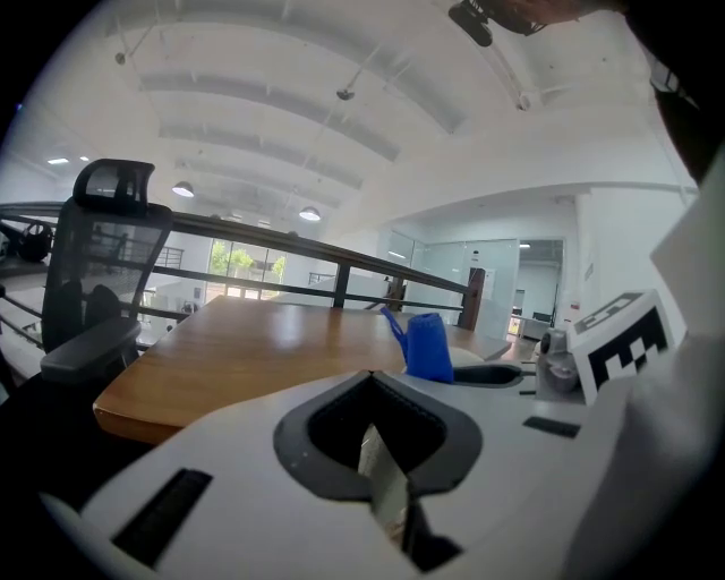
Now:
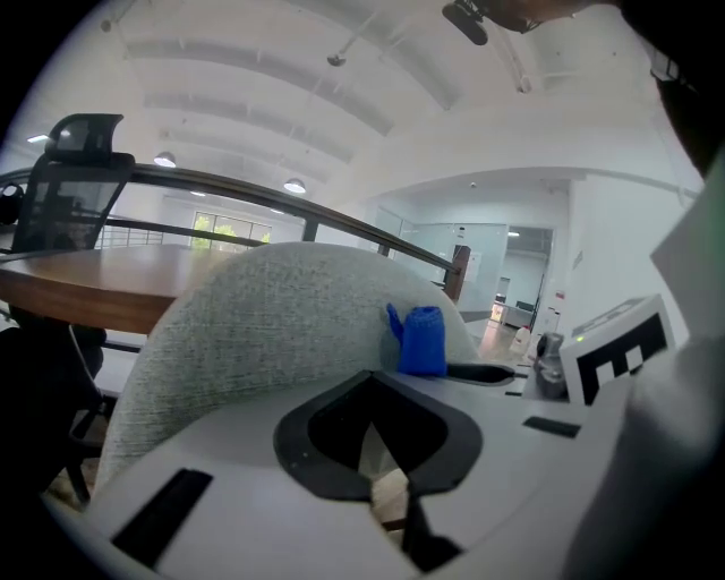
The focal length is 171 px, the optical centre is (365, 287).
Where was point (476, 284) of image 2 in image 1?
[492, 301]
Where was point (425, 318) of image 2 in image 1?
moved
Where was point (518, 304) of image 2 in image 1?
[534, 315]
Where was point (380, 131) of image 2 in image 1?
[388, 158]
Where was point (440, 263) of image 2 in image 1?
[456, 288]
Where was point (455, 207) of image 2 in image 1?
[466, 225]
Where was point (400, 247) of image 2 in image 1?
[416, 278]
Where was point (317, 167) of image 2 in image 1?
[329, 194]
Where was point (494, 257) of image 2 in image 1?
[508, 272]
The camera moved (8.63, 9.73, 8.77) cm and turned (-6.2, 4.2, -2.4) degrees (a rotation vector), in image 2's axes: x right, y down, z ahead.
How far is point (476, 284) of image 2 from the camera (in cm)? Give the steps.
Same point in image 1: (492, 301)
Lens distortion: too large to triangulate
Depth by eye ≈ 312.5 cm
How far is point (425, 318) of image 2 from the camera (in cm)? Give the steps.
Same point in image 1: it moved, so can't triangulate
Depth by eye ≈ 14.7 cm
